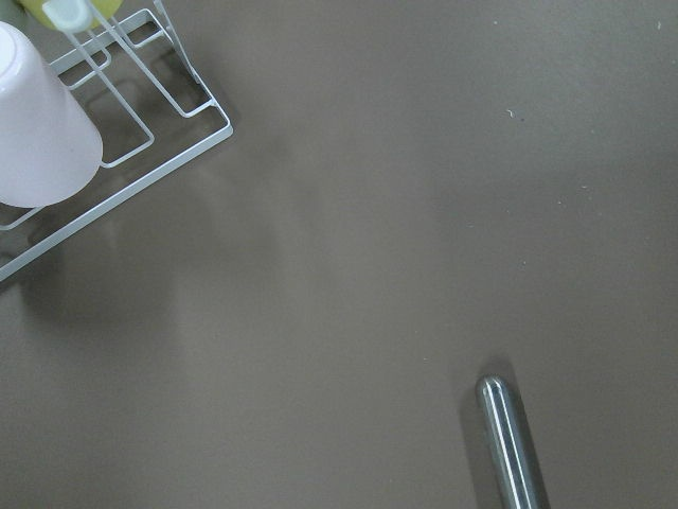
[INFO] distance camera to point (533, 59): 42.0 centimetres.
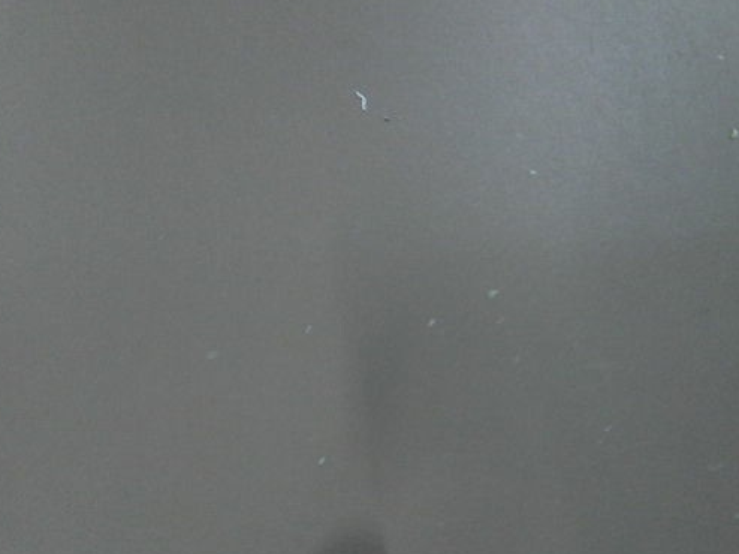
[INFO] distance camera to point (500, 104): 28.5 centimetres.
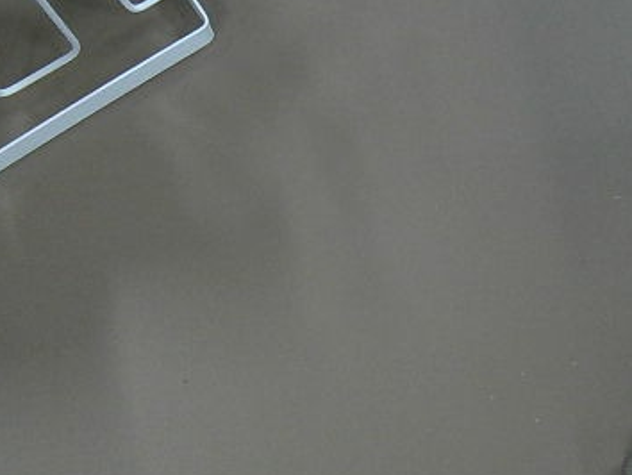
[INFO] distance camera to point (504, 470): 34.9 centimetres.
